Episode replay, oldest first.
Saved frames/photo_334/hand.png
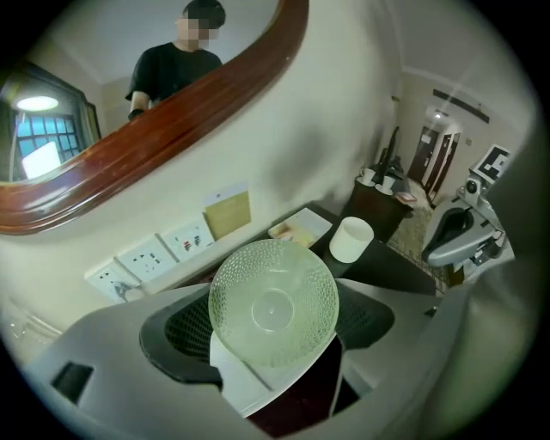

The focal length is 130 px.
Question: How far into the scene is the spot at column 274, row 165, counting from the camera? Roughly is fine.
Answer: 304 millimeters.

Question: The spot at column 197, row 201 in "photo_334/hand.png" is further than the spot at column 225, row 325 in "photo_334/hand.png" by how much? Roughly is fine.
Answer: 154 millimeters.

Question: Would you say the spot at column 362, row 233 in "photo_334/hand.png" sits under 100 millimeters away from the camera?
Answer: No.

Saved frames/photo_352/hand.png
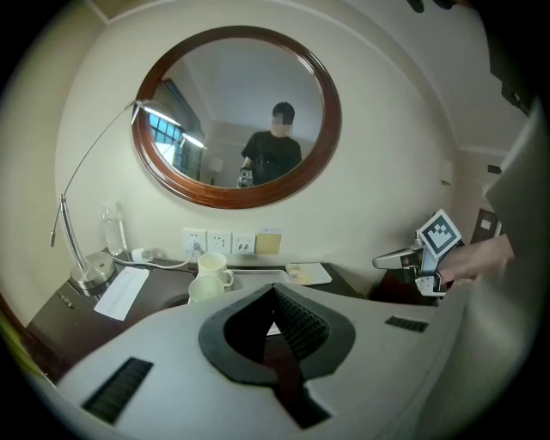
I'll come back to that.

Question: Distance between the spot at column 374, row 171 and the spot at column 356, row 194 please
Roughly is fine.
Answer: 170 millimeters.

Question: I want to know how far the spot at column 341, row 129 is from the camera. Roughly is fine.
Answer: 451 millimeters.

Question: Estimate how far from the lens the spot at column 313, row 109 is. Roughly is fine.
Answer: 399 millimeters.

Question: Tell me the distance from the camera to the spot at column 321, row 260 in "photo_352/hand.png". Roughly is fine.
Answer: 624 millimeters.

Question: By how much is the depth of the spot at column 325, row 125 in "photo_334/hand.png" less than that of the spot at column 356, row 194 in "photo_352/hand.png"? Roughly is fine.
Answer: 206 millimeters.

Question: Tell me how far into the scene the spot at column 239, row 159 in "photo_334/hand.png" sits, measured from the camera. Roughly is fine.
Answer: 236 millimeters.

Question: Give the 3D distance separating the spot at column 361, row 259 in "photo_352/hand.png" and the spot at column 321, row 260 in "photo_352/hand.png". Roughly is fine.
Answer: 333 millimeters.

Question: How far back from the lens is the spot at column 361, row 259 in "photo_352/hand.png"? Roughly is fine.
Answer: 714 millimeters.

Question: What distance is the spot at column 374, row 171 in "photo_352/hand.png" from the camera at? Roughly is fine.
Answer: 543 millimeters.

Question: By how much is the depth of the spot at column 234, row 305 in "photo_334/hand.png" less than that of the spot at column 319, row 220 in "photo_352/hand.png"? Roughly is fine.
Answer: 470 millimeters.

